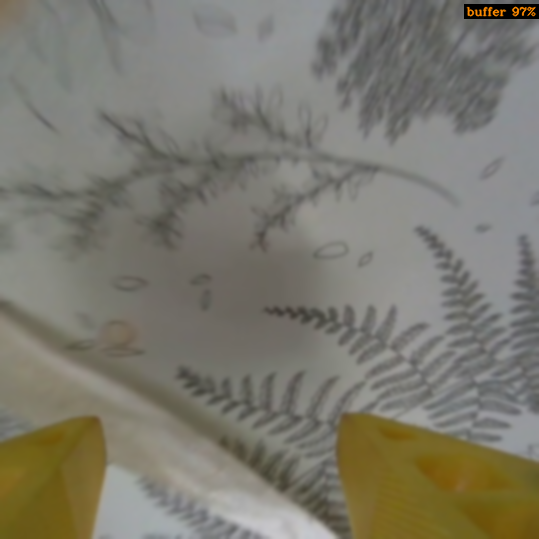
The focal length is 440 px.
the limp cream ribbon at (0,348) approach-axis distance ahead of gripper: 1 in
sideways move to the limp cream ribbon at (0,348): 2 in to the left
